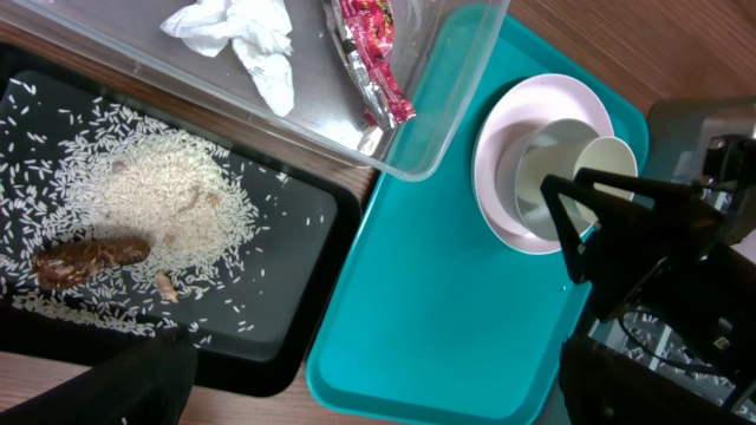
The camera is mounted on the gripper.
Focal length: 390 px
gripper move toward the tissue @ (251, 23) (centimeters) = 8.6 to the left; 7.5 up; 21.4 forward
remaining stroke from the fingertips to the plate @ (549, 98) (centimeters) = 34.1
TCP correction for the plate @ (549, 98) (centimeters) = 17.7 to the right; 0.5 up
